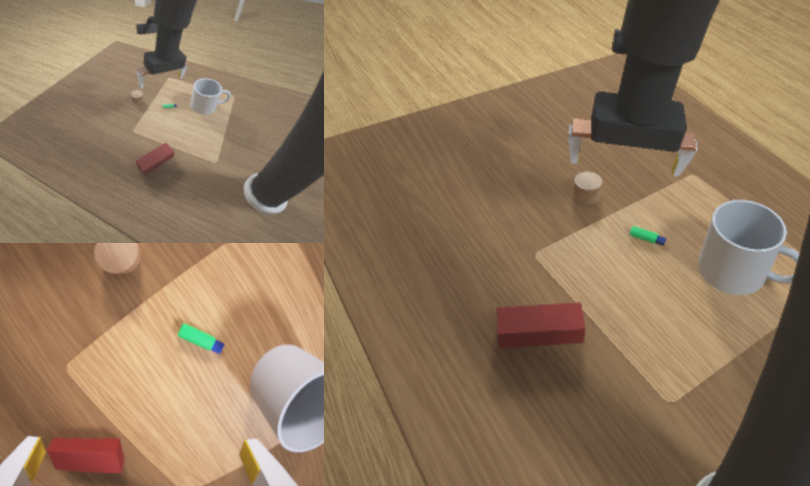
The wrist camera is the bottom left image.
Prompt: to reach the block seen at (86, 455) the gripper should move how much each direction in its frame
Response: Left by 3 inches, down by 5 inches and forward by 4 inches.

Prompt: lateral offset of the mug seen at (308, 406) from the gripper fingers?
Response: Right by 8 inches.

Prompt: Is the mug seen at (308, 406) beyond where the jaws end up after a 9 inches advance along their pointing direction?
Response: Nope.

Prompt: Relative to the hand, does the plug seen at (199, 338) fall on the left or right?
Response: Right.

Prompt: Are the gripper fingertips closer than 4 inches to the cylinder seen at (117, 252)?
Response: Nope.

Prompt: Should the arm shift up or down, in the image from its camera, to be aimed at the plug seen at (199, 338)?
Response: Up.

